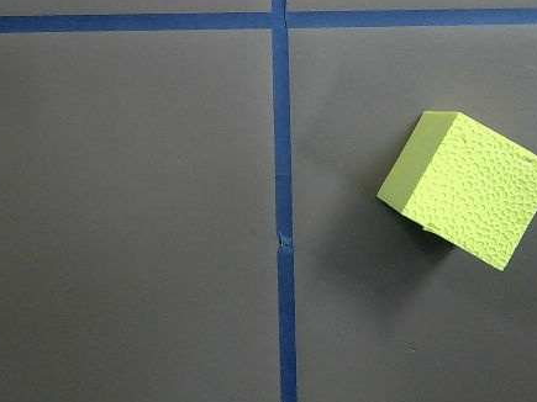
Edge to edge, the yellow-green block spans 79 millimetres.
